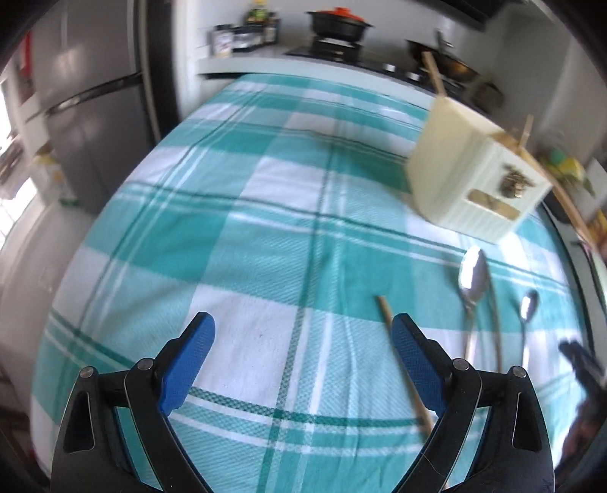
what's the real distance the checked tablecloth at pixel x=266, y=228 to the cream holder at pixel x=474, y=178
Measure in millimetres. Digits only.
210

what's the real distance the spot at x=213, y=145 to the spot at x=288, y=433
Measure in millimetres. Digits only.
317

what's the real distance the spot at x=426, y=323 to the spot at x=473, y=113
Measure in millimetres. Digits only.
278

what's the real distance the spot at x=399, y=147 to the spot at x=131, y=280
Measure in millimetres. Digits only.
405

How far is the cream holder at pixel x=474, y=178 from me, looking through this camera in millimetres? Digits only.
177

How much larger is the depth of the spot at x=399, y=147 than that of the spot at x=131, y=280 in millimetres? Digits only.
183

